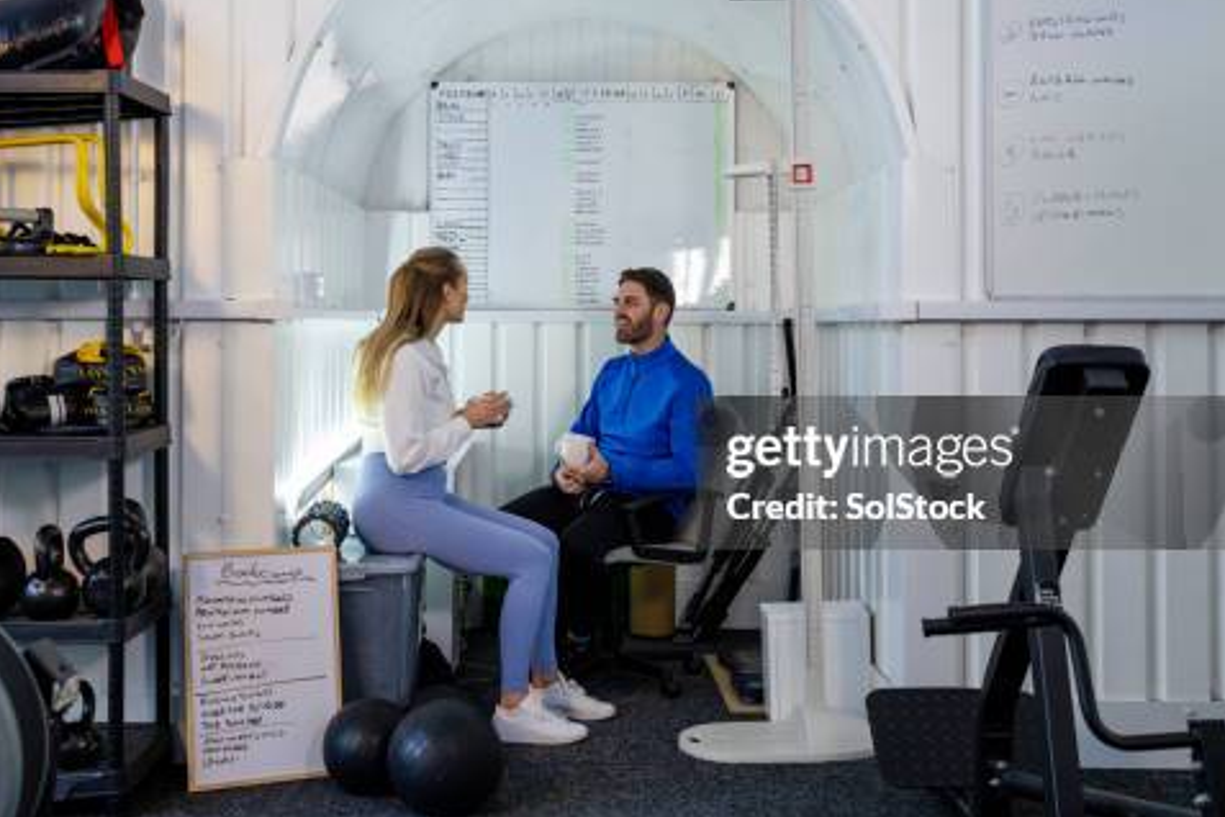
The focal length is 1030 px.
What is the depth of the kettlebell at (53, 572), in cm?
249.6
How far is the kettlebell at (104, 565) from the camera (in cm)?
253.1
